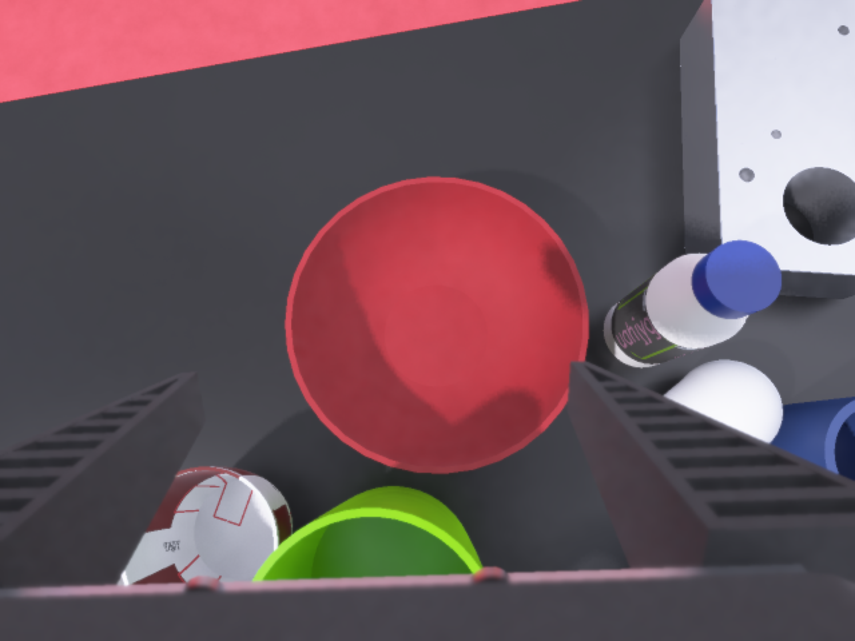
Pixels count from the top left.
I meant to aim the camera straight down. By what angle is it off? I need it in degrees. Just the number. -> 12
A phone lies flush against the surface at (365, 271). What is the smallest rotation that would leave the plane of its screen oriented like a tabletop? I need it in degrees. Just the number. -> 43
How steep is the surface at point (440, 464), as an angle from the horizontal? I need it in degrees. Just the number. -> 73
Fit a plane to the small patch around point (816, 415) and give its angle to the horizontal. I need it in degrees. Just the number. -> 90
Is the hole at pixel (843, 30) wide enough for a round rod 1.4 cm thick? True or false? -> false
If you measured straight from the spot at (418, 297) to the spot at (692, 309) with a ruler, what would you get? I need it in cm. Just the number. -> 15.4
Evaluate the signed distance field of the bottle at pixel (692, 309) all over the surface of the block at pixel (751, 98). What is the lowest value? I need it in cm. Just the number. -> 1.9
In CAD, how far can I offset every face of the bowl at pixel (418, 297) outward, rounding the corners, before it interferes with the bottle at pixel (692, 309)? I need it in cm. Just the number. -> 2.3
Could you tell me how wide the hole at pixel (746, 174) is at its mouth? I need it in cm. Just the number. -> 0.9
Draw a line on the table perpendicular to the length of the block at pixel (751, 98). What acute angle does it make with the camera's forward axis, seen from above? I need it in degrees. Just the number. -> 86
